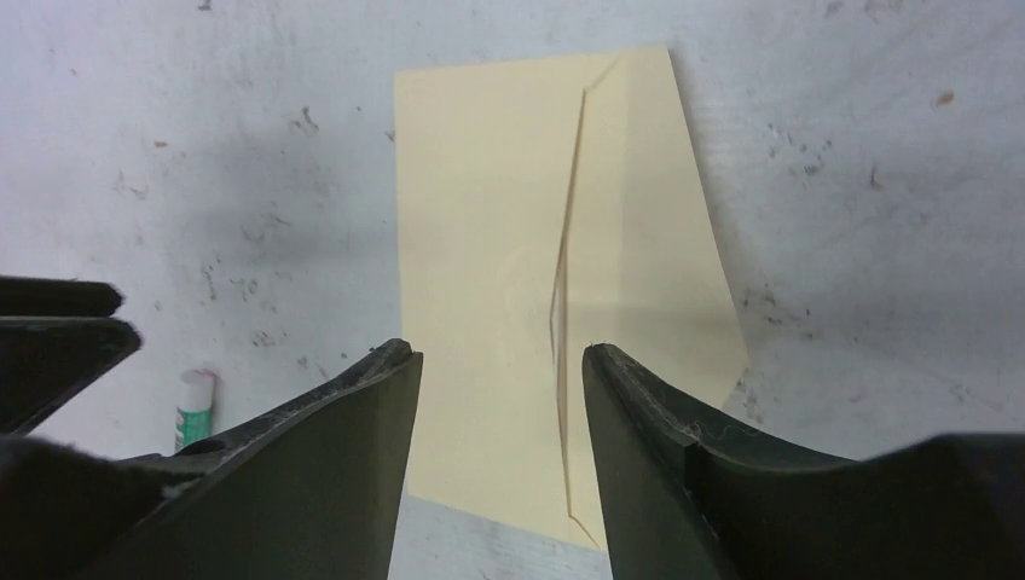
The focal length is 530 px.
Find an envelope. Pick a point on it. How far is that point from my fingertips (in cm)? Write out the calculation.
Where the fingertips would meet: at (498, 353), depth ~ 14.9 cm
Envelope: at (560, 256), depth ~ 22.8 cm
Forward = object depth - fingertip depth = 22.8 - 14.9 = 7.9 cm
Right of the fingertips ~ 2.5 cm
Down from the fingertips ~ -3.2 cm
Straight-line distance = sqrt(forward**2 + right**2 + down**2) = sqrt(7.9**2 + 2.5**2 + (-3.2)**2) = 8.9 cm
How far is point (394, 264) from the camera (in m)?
0.268
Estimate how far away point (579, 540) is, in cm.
24.9
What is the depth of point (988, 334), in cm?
17.0
